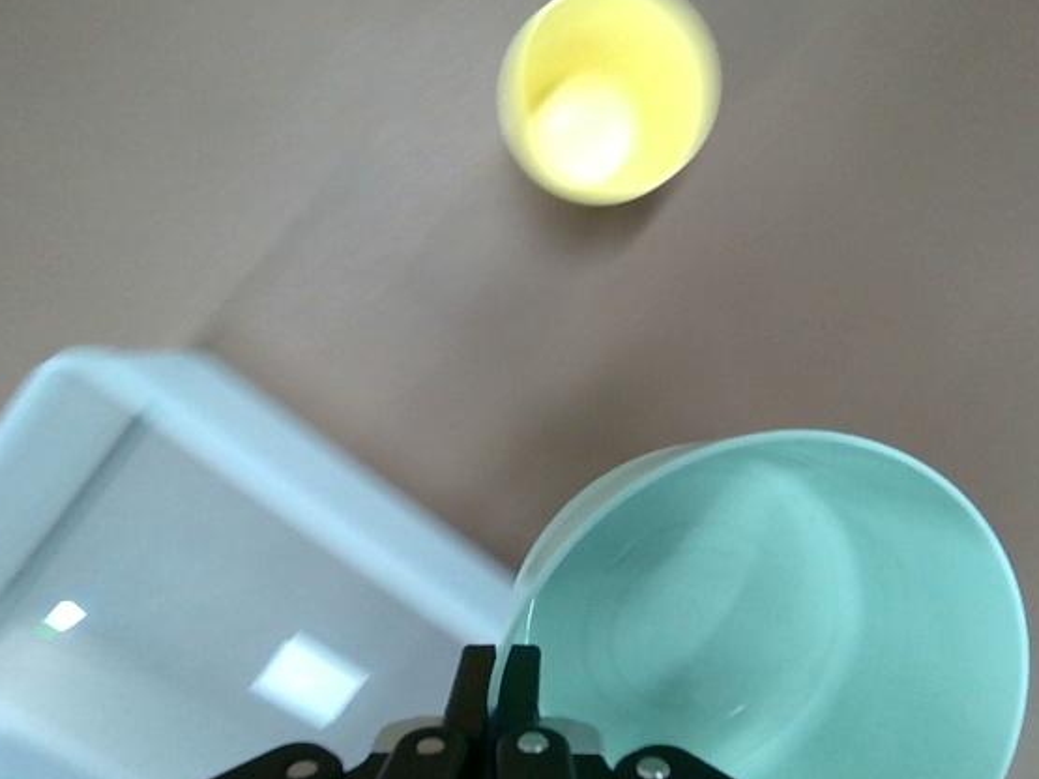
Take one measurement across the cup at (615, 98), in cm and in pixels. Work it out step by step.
True size ≈ 8.6 cm
Edges: (550, 1), (668, 178)
Size in the image = √((668 − 550)² + (178 − 1)²) = 213 px
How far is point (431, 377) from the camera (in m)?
0.361
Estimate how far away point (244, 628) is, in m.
0.376
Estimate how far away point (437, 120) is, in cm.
33.5
